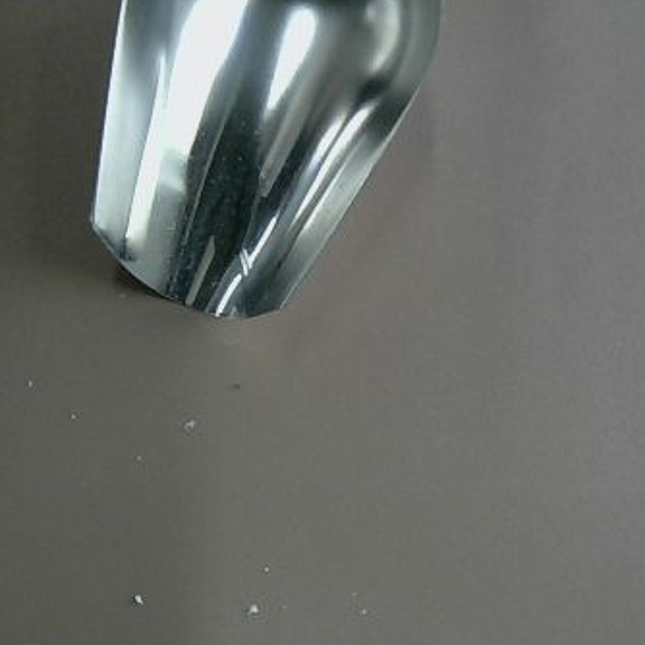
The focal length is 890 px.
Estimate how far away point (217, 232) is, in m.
0.292
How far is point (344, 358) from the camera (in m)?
0.311
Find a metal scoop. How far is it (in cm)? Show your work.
Location: (267, 91)
Opposite edges: (109, 81), (402, 119)
Apparent size = sqrt((402 - 109)^2 + (119 - 81)^2) = 295 px
Real size ≈ 9.2 cm
Distance from the camera = focal length * real size / apparent size = 890 * 9.2 / 295 = 27.8 cm
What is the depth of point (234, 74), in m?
0.286
